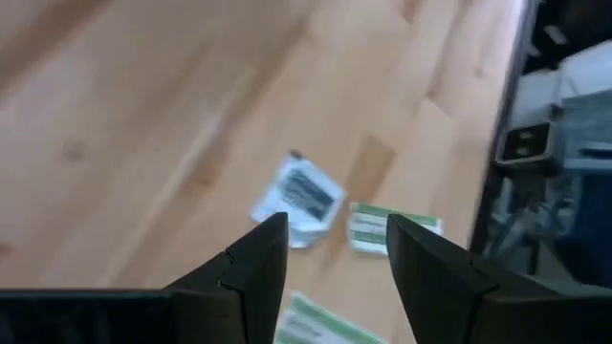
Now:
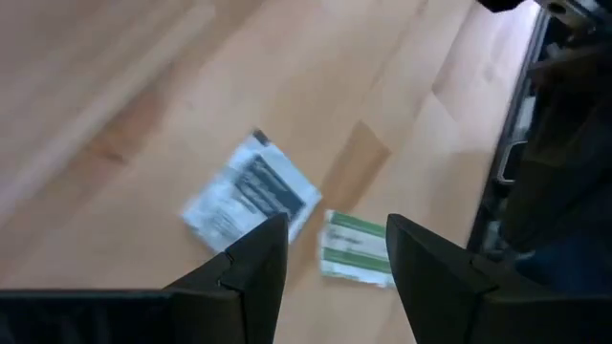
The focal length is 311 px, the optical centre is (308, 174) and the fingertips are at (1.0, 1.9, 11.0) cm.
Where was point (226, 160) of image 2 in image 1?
[275, 174]
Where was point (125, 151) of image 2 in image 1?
[211, 176]
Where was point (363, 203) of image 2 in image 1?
[380, 194]
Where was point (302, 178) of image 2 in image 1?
[330, 181]
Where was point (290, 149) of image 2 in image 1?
[319, 160]
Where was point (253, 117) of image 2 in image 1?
[290, 141]
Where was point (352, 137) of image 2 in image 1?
[363, 146]
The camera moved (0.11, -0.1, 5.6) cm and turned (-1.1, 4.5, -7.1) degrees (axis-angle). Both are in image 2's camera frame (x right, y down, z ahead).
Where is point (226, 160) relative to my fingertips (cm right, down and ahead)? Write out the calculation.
In image 1: (275, 174)
Lens distortion: small
With the camera's turn undone = (275, 174) rotated by (1.1, -4.5, 7.1) degrees = (251, 162)
Parallax in x = 251 - 226 = 25 px
Pixels from centre = 251 - 308 = -57 px
Depth = (focal length × move right - pixels from centre × move ahead) / parallax = (311 × 0.11 - (-57) × 5.6) / 25 = (34.21 - (-319.2)) / 25 = 353.41 / 25 = 14.1 cm
Right of the camera = (x - centre x) × depth / focal length = (226 - 308) × 14.1 / 311 = -3.7 cm
Down from the camera = (y - centre y) × depth / focal length = (160 - 174) × 14.1 / 311 = -0.6 cm
Offset = (right, down, depth) - fingertips = (-3.7, -0.6, 14.1) - (1.0, 1.9, 11.0) = (-4.7, -2.5, 3.1) cm
Would the fingertips close on that exact spot? no
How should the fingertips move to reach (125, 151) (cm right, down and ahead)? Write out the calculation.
In image 1: (211, 176)
Lens distortion: small
With the camera's turn undone = (211, 176) rotated by (1.1, -4.5, 7.1) degrees = (184, 156)
Parallax in x = 184 - 125 = 59 px
Pixels from centre = 184 - 308 = -124 px
Depth = (focal length × move right - pixels from centre × move ahead) / parallax = (311 × 0.11 - (-124) × 5.6) / 59 = (34.21 - (-694.4)) / 59 = 728.61 / 59 = 12.3 cm
Right of the camera = (x - centre x) × depth / focal length = (125 - 308) × 12.3 / 311 = -7.2 cm
Down from the camera = (y - centre y) × depth / focal length = (151 - 174) × 12.3 / 311 = -0.9 cm
Offset = (right, down, depth) - fingertips = (-7.2, -0.9, 12.3) - (1.0, 1.9, 11.0) = (-8.2, -2.8, 1.3) cm
Would the fingertips close on that exact spot? no
